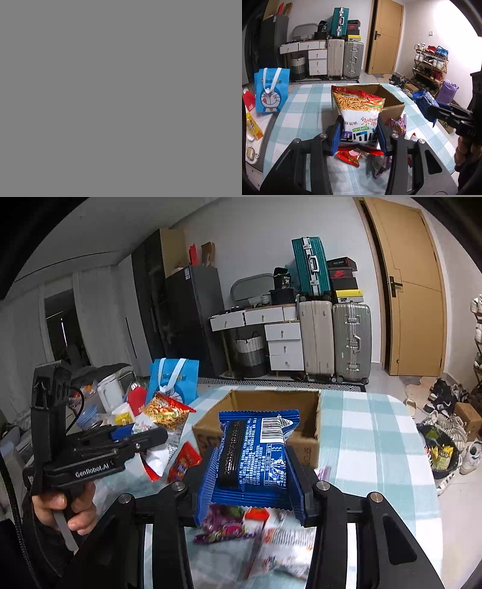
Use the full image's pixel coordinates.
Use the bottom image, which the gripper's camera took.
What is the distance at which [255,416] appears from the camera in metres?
0.148

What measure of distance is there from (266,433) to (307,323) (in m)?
1.849

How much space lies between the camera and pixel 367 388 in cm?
162.3

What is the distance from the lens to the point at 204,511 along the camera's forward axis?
0.071 metres

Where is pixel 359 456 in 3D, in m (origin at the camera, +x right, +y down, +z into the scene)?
(0.236, 0.110, 0.339)

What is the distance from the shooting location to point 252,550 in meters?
0.217

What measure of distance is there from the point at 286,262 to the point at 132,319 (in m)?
2.875

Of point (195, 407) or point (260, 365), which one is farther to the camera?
point (260, 365)

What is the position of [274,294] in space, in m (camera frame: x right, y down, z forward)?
(0.266, -1.198, 1.723)

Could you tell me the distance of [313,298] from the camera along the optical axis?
1.585 meters

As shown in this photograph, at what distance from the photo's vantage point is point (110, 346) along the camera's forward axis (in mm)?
2760

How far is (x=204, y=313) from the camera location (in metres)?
2.123

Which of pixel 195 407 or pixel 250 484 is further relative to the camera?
pixel 195 407

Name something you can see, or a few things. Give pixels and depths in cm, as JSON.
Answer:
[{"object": "blue snack packet", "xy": [256, 453], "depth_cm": 11.2}]

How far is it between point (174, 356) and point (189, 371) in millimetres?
2304

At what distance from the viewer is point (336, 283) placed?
1432 millimetres

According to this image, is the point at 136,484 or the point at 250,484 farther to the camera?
the point at 136,484

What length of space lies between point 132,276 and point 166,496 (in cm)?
387.5
